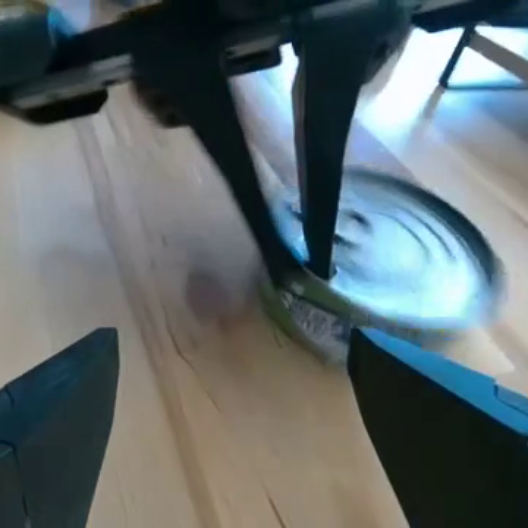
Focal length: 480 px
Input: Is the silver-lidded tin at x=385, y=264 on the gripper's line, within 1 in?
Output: no
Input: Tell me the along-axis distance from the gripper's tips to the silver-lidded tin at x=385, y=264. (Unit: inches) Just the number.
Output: 2.7
